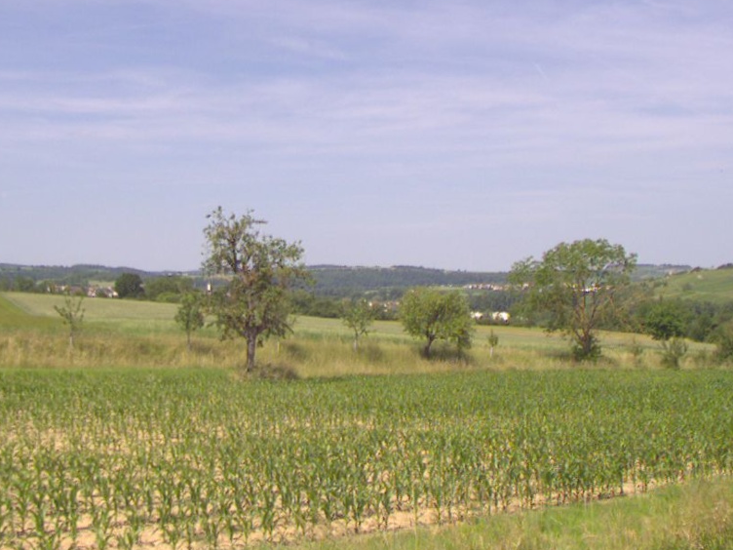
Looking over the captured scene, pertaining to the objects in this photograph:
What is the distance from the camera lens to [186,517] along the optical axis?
35.6 ft

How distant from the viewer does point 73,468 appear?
11744mm

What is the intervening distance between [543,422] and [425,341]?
2109 inches

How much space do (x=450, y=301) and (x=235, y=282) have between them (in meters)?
37.7

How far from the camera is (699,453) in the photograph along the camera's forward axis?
18724 millimetres

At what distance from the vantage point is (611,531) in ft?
37.1

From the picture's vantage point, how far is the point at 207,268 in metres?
38.0

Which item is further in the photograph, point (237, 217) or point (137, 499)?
point (237, 217)

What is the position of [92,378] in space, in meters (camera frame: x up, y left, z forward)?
(-3.11, 8.67, 29.76)

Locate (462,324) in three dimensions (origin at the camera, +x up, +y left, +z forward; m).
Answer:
(-3.49, -6.95, 72.43)

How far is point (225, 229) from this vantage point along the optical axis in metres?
37.9

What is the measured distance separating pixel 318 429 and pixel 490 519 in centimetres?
907

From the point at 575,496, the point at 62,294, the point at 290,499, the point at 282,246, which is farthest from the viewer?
the point at 62,294

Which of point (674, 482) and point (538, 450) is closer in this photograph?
point (674, 482)

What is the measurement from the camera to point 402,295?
74.5 m

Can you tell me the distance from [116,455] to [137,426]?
3.91 metres

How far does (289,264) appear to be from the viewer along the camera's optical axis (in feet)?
127

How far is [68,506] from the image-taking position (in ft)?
32.9

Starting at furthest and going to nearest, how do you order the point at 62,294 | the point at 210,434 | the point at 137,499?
the point at 62,294, the point at 210,434, the point at 137,499

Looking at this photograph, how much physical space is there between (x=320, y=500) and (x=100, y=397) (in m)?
13.1

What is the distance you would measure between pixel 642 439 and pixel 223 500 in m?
12.3

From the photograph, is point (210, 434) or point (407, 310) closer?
point (210, 434)

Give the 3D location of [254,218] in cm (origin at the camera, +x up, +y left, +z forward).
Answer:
(214, 445, 3821)
